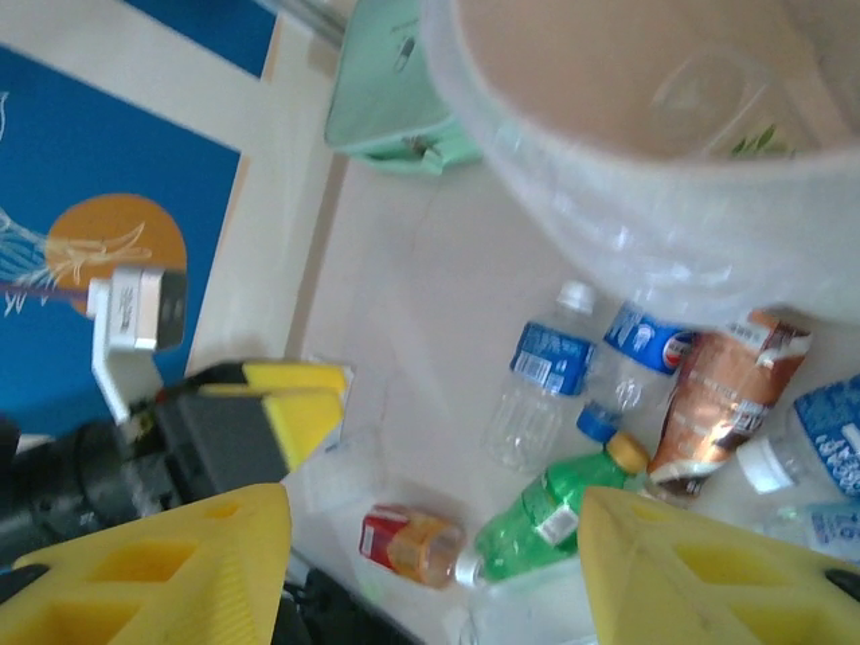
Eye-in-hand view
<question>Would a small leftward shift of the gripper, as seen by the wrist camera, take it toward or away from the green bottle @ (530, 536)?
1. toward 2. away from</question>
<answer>2. away from</answer>
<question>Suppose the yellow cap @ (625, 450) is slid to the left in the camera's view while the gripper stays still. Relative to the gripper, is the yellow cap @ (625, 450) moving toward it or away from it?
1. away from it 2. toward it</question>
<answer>2. toward it</answer>
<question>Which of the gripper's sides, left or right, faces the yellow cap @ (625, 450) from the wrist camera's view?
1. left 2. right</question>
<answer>2. right</answer>
